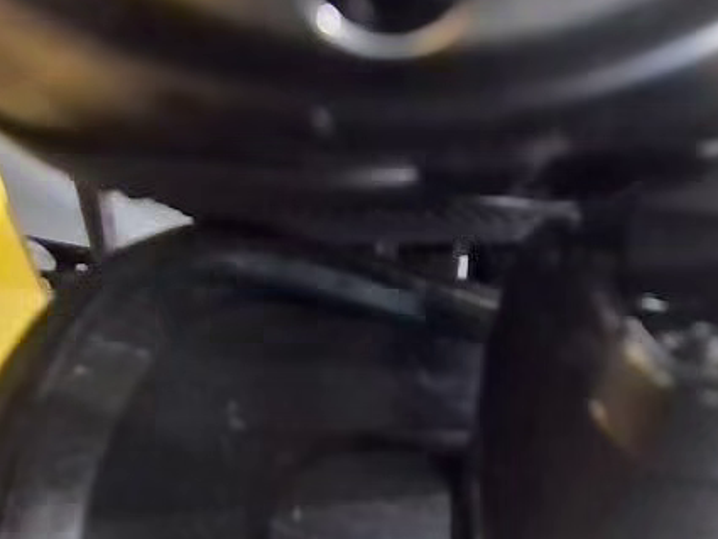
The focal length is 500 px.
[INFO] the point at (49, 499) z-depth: 3 in
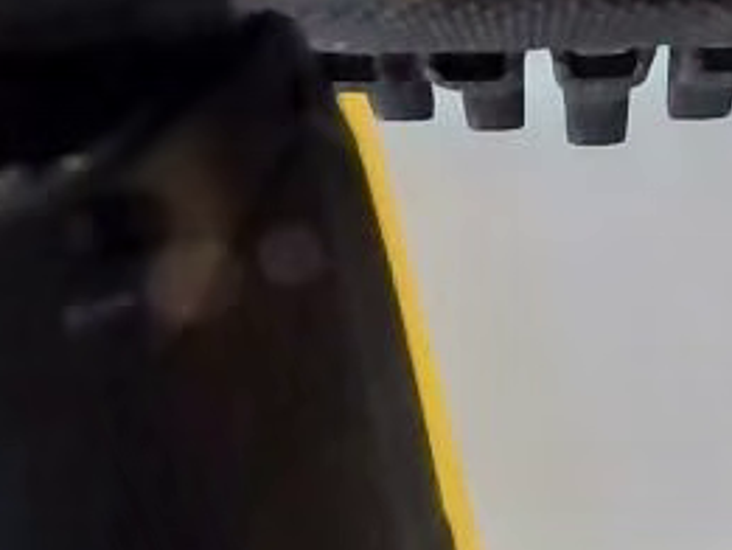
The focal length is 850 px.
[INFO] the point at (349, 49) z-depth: 4 in
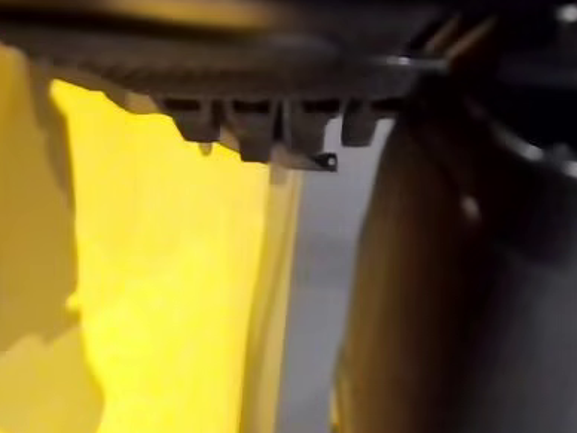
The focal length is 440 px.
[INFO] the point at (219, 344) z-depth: 9 in
